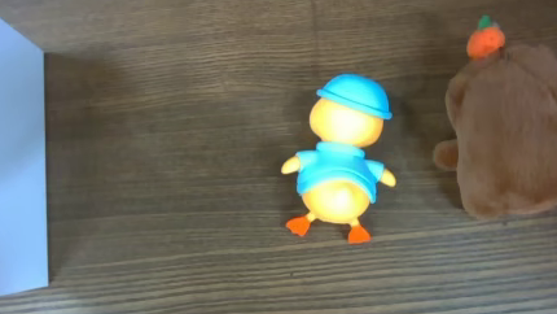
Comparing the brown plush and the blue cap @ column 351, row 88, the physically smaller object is the blue cap.
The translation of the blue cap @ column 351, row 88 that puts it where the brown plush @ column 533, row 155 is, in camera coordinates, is 9.8 cm to the right, 4.7 cm down and 3.7 cm back.
